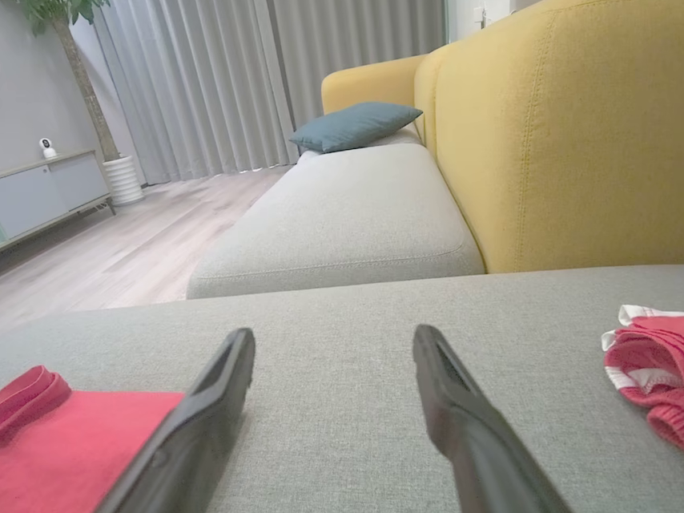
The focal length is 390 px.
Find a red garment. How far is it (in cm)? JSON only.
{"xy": [2, 494], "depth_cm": 25.1}
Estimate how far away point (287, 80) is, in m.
3.408
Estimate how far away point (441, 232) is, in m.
0.705
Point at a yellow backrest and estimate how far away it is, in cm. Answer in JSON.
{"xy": [593, 104], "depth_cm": 46.1}
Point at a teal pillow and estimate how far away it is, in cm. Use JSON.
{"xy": [344, 130], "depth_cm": 162.9}
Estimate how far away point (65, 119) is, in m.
3.016
